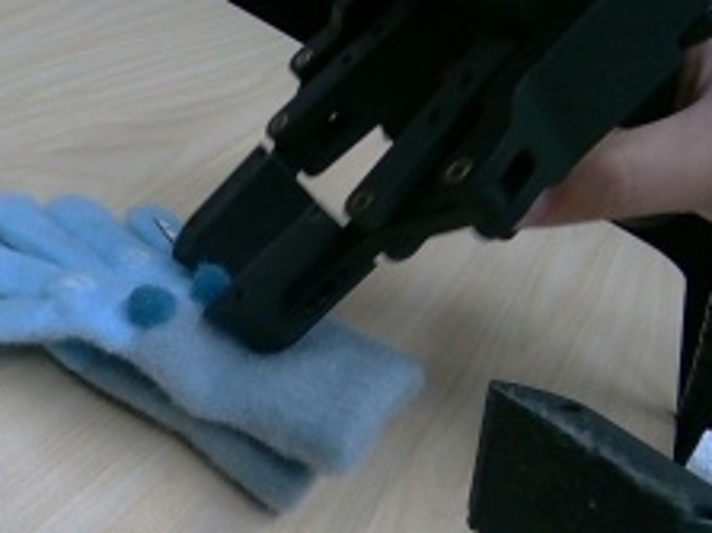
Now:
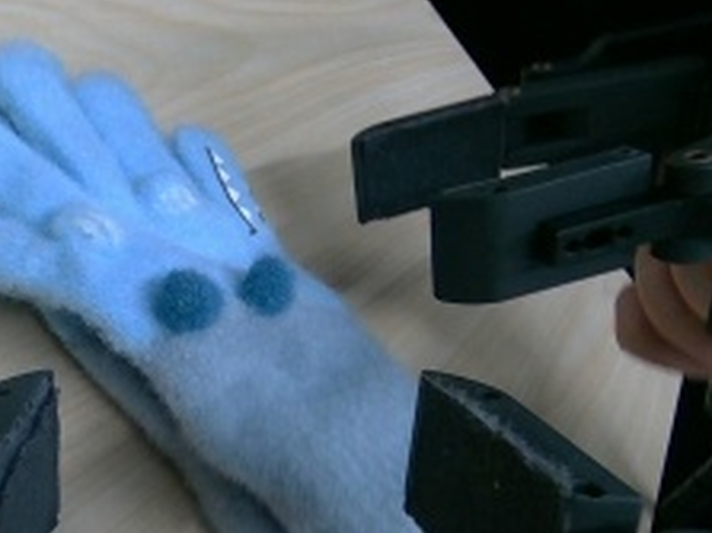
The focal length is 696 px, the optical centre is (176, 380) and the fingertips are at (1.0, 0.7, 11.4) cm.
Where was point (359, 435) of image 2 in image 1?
[305, 367]
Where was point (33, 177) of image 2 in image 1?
[28, 270]
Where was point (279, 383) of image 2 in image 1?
[235, 346]
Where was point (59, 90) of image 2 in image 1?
[35, 215]
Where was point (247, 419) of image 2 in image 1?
[216, 377]
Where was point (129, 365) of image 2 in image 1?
[121, 361]
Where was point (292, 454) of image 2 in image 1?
[254, 389]
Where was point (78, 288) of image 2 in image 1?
[73, 320]
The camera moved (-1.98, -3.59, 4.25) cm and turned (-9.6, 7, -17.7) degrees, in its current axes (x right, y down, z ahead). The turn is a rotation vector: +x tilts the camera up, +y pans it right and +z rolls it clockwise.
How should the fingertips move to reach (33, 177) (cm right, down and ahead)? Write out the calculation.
Same point in image 1: (28, 270)
Lens distortion: small
Corrected for the turn = (28, 270) rotated by (9.6, -7, 17.7) degrees = (-9, 84)
Parallax in y = 84 - 177 = -93 px
Pixels from centre = 84 - 380 = -296 px
Depth = (focal length × move down - pixels from centre × move ahead) / parallax = (696 × (-3.59) - (-296) × 4.25) / (-93) = (-2498.64 - (-1258)) / (-93) = -1240.64 / (-93) = 13.3 cm
Right of the camera = (x - centre x) × depth / focal length = (33 - 176) × 13.3 / 696 = -2.7 cm
Down from the camera = (y - centre y) × depth / focal length = (177 - 380) × 13.3 / 696 = -3.9 cm
Offset = (right, down, depth) - fingertips = (-2.7, -3.9, 13.3) - (1.0, 0.7, 11.4) = (-3.7, -4.6, 1.9) cm
Between the fingers? no
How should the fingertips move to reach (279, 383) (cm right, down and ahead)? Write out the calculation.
Same point in image 1: (235, 346)
Lens distortion: small
Corrected for the turn = (235, 346) rotated by (9.6, -7, 17.7) degrees = (177, 236)
Parallax in y = 236 - 383 = -147 px
Pixels from centre = 236 - 380 = -144 px
Depth = (focal length × move down - pixels from centre × move ahead) / parallax = (696 × (-3.59) - (-144) × 4.25) / (-147) = (-2498.64 - (-612)) / (-147) = -1886.64 / (-147) = 12.8 cm
Right of the camera = (x - centre x) × depth / focal length = (279 - 176) × 12.8 / 696 = 1.9 cm
Down from the camera = (y - centre y) × depth / focal length = (383 - 380) × 12.8 / 696 = 0.1 cm
Offset = (right, down, depth) - fingertips = (1.9, 0.1, 12.8) - (1.0, 0.7, 11.4) = (0.9, -0.6, 1.4) cm
Between the fingers? no
